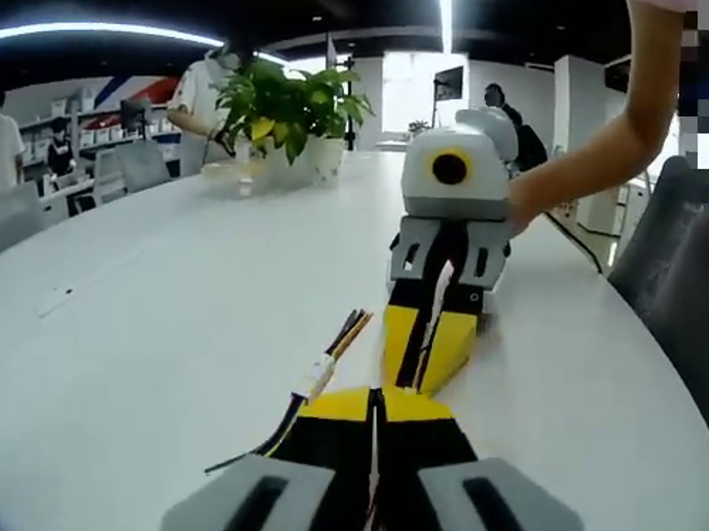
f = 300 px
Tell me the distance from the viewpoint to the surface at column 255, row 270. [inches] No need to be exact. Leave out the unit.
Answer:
12
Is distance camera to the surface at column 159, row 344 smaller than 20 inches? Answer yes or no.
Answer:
yes
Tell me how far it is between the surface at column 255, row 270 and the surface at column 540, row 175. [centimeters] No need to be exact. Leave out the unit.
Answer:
30
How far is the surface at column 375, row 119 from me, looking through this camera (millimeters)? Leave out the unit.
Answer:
5201
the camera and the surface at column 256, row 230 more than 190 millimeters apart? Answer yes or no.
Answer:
yes
